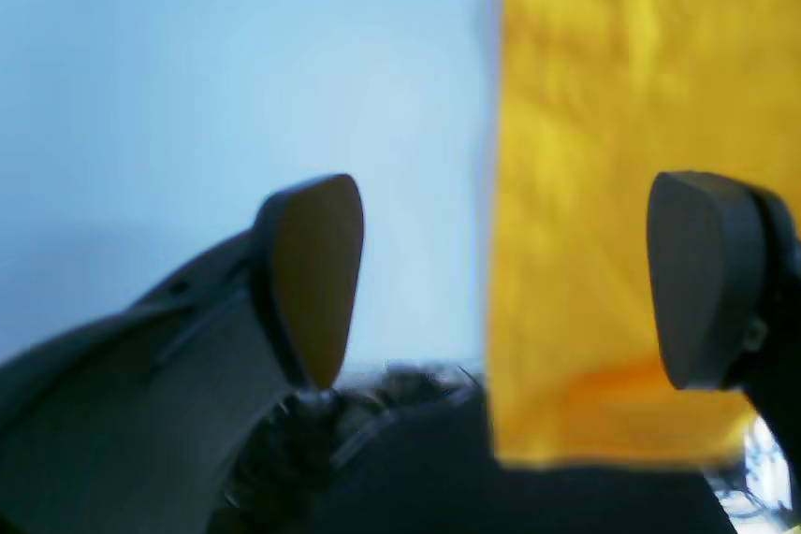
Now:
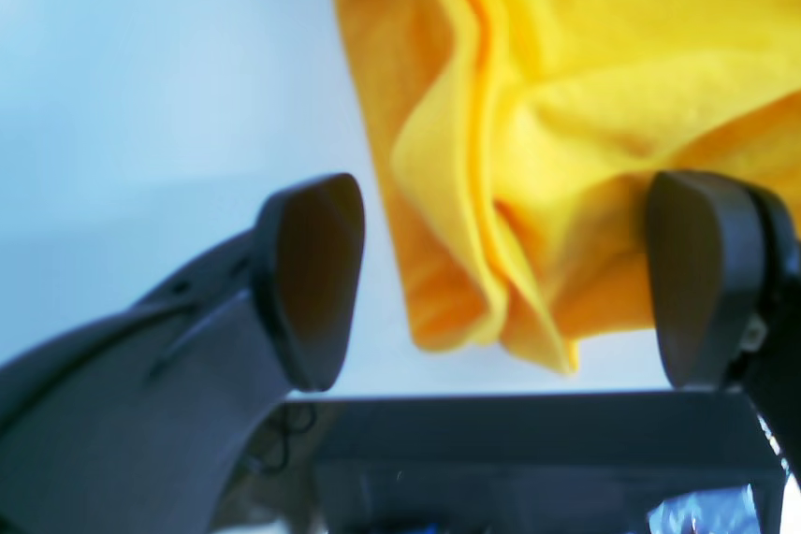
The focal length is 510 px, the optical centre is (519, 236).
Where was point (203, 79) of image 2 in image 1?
[346, 140]
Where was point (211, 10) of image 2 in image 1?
[360, 102]
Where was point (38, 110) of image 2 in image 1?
[226, 153]
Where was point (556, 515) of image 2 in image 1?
out of view
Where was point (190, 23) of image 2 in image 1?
[345, 108]
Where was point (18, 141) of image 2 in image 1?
[204, 173]
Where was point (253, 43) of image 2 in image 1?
[383, 122]
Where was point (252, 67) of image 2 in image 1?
[379, 135]
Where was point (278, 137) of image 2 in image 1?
[388, 178]
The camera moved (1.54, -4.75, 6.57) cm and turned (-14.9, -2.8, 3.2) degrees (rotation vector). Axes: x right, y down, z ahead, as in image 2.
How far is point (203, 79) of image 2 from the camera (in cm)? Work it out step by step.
Same point in image 1: (346, 140)
Lens distortion: small
With the camera's turn undone = (346, 140) rotated by (14.9, 2.8, -3.2) degrees = (351, 5)
Shift in x = 351 − 203 = 148 px
Pixels from centre = 351 − 519 = -168 px
Depth = (focal length × move right − pixels from centre × move ahead) / shift = (510 × 1.54 − (-168) × 6.57) / 148 = (785.4 − (-1103.76)) / 148 = 1889.16 / 148 = 12.8 cm
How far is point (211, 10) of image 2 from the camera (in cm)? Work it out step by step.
Same point in image 1: (360, 102)
Lens distortion: small
With the camera's turn undone = (360, 102) rotated by (14.9, 2.8, -3.2) degrees = (360, -41)
Shift in x = 360 − 211 = 149 px
Pixels from centre = 360 − 519 = -159 px
Depth = (focal length × move right − pixels from centre × move ahead) / shift = (510 × 1.54 − (-159) × 6.57) / 149 = (785.4 − (-1044.63)) / 149 = 1830.03 / 149 = 12.3 cm
